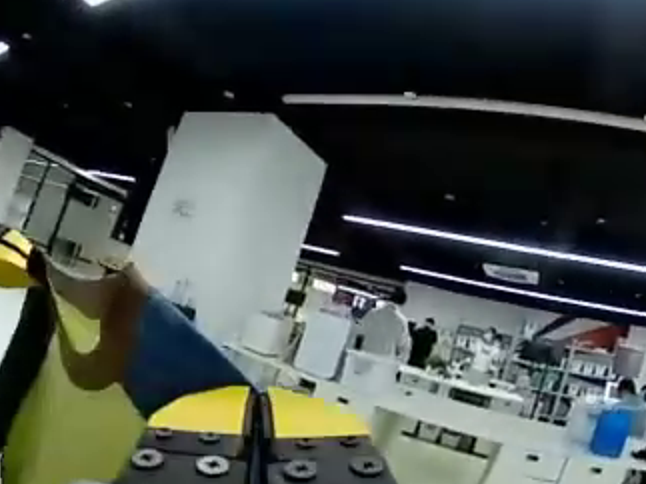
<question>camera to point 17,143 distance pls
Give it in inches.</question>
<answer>186.3 in</answer>
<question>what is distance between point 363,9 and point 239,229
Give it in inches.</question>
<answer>69.9 in</answer>
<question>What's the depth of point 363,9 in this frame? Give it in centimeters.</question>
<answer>215.4 cm</answer>
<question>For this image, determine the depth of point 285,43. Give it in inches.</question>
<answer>102.4 in</answer>
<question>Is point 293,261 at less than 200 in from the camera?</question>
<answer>Yes</answer>
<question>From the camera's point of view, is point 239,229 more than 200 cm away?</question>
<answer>Yes</answer>
